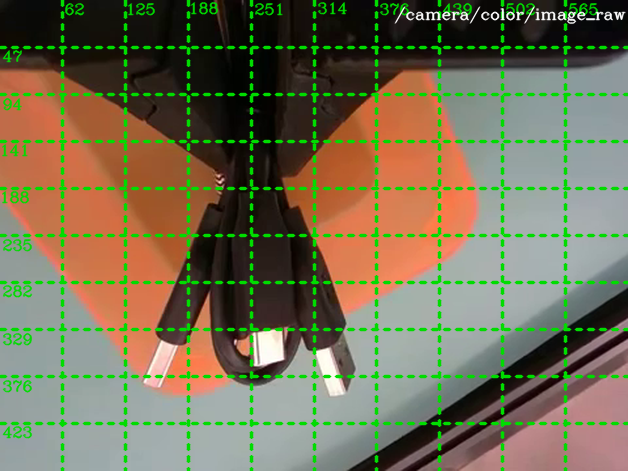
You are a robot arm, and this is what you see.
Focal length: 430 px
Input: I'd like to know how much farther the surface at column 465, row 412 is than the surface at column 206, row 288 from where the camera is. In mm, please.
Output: approximately 152 mm
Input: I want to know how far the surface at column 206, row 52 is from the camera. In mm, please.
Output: approximately 78 mm
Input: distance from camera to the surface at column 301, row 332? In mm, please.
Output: approximately 99 mm
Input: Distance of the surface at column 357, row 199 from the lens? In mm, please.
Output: approximately 207 mm
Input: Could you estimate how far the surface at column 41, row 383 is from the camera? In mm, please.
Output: approximately 208 mm
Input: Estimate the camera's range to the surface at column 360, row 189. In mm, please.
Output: approximately 205 mm
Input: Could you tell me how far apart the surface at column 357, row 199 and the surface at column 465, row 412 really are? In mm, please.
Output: approximately 145 mm
